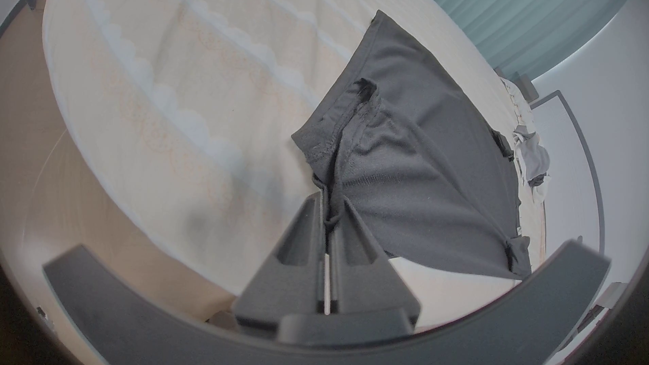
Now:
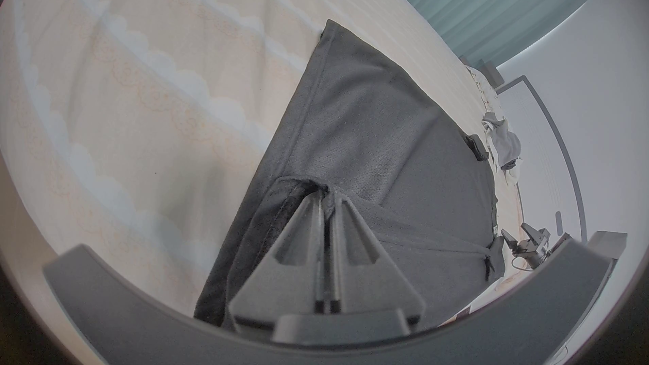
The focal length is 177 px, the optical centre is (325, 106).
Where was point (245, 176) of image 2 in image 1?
[301, 124]
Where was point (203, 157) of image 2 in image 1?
[270, 105]
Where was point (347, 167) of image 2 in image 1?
[380, 132]
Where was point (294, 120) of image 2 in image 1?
[340, 91]
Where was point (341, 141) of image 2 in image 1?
[376, 112]
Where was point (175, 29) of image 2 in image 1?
[248, 15]
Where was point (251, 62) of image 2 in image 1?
[307, 45]
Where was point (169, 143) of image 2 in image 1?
[245, 91]
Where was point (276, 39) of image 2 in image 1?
[326, 31]
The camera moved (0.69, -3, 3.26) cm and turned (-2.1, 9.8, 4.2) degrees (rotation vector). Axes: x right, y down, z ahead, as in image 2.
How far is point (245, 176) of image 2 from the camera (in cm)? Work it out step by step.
Match in image 1: (301, 124)
Lens distortion: too large to triangulate
Depth by eye: about 9.3 cm
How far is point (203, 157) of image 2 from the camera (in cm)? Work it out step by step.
Match in image 1: (270, 105)
Lens distortion: too large to triangulate
Depth by eye: about 8.3 cm
